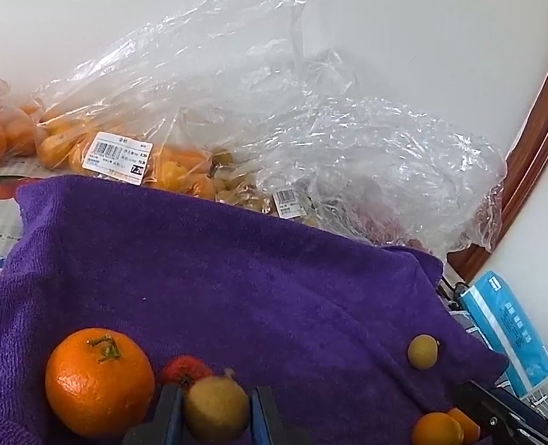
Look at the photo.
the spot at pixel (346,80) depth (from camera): 39.1 centimeters.
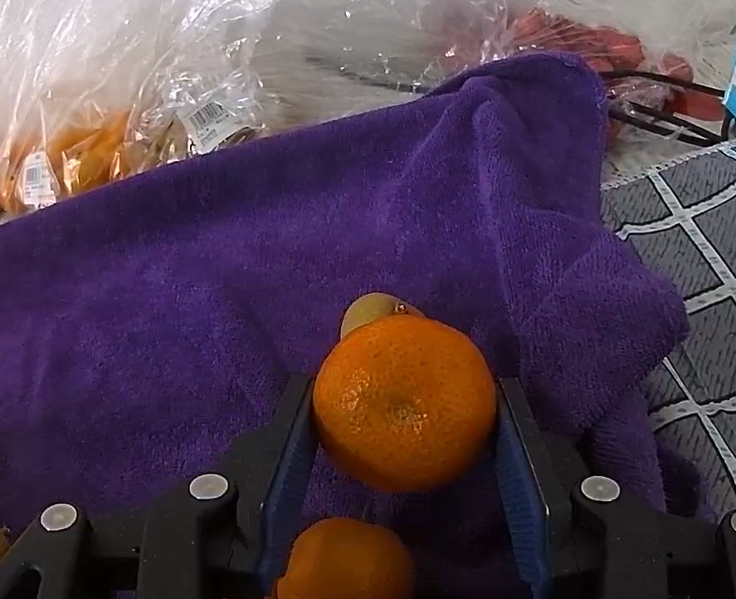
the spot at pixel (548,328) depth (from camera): 12.0 centimeters.
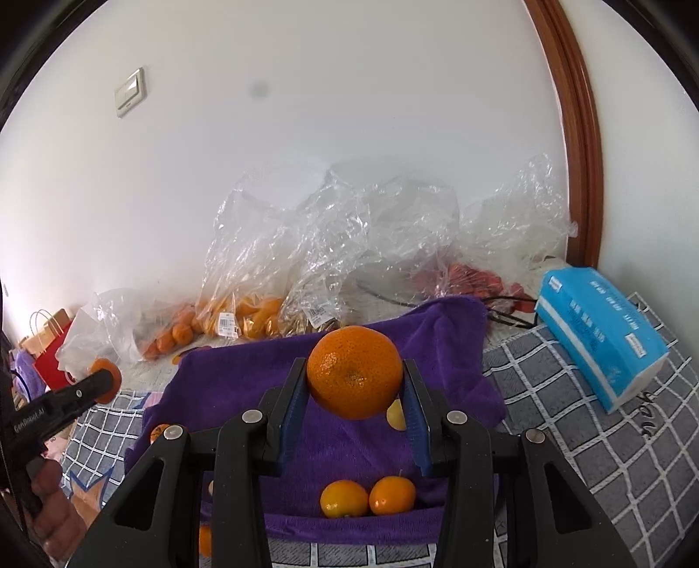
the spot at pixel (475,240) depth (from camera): 35.4 centimeters.
